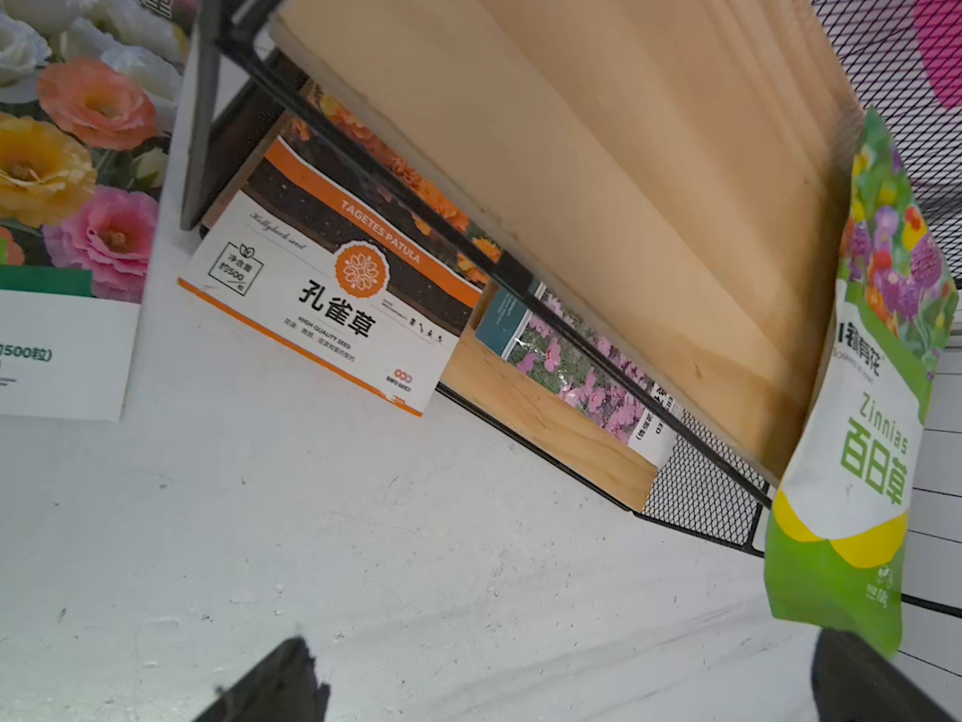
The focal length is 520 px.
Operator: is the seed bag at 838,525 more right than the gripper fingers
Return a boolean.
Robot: true
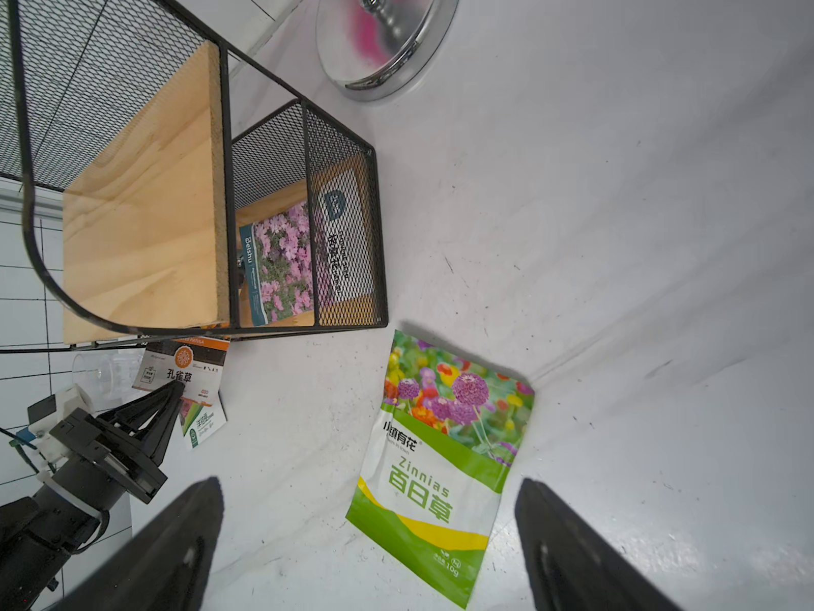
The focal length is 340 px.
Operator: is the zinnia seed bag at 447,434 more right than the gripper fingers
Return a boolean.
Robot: true
